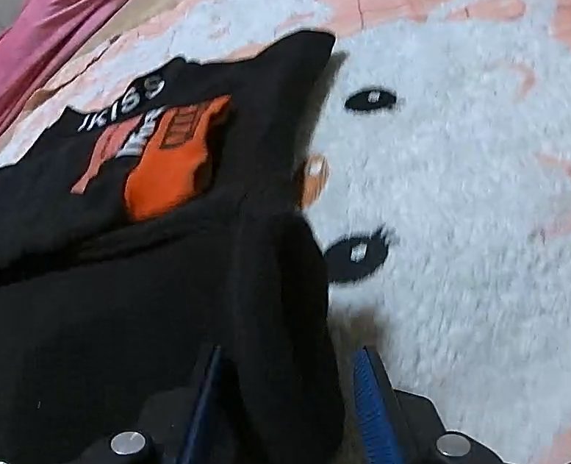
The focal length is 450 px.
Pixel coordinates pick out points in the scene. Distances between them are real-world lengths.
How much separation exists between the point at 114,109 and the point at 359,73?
221mm

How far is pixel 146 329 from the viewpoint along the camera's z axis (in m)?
0.184

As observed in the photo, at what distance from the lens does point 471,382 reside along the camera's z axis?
12.3 cm

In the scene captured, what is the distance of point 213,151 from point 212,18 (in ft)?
1.019

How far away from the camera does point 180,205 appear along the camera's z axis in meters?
0.232

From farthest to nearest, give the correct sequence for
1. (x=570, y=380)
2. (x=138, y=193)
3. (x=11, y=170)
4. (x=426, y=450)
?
(x=11, y=170)
(x=138, y=193)
(x=570, y=380)
(x=426, y=450)

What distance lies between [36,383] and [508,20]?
1.125 feet

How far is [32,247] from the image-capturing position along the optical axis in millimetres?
260

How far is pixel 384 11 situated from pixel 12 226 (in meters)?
0.330

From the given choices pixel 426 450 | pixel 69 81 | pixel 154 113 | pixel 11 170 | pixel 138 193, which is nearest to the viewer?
pixel 426 450

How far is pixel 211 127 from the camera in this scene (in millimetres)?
263

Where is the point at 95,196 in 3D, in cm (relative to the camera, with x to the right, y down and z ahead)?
(-11.8, -2.3, 26.2)

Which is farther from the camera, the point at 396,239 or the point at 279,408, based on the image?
the point at 396,239

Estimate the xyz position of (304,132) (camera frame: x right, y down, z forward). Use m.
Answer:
(0.011, -0.056, 0.252)

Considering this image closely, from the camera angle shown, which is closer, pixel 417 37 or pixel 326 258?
pixel 326 258

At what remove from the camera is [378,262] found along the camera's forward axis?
0.544 feet

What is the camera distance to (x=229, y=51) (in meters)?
0.386

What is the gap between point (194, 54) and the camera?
1.395 ft

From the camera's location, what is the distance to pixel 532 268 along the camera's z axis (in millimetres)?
134

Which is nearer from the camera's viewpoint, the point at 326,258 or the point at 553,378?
the point at 553,378

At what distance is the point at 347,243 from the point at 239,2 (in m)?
0.412

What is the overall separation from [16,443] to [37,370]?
39 millimetres

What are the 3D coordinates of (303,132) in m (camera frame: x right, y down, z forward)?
(0.010, -0.057, 0.253)
